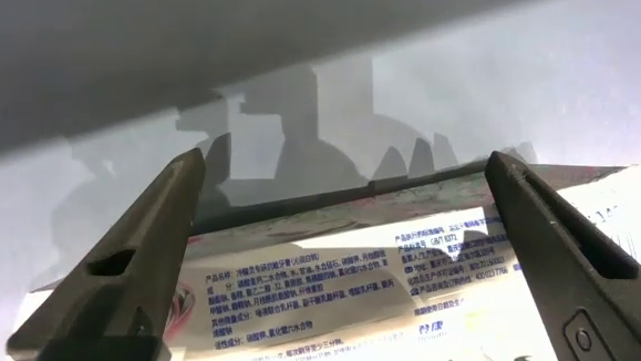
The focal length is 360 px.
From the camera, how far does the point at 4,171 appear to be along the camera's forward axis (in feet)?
0.53

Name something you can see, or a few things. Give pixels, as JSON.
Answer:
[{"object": "box", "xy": [386, 288]}]

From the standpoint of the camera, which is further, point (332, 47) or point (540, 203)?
point (332, 47)

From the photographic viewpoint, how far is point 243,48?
0.17 m

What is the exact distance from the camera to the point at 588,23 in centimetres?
18.3

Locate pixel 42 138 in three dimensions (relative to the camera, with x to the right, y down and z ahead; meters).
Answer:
(-0.125, -0.019, 0.162)

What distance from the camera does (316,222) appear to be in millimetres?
136

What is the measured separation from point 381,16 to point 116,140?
13.7 cm

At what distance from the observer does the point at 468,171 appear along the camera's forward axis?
6.77 inches

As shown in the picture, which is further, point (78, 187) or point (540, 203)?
point (78, 187)

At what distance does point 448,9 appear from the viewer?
17.9cm

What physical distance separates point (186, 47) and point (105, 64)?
0.04 meters

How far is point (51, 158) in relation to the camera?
6.38 inches

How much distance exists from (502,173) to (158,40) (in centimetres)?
15.6

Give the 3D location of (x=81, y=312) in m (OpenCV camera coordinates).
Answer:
(-0.045, 0.025, 0.068)

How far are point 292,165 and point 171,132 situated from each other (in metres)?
0.06

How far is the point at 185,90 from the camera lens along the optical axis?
16.7 cm

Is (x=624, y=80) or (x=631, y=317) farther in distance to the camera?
(x=624, y=80)
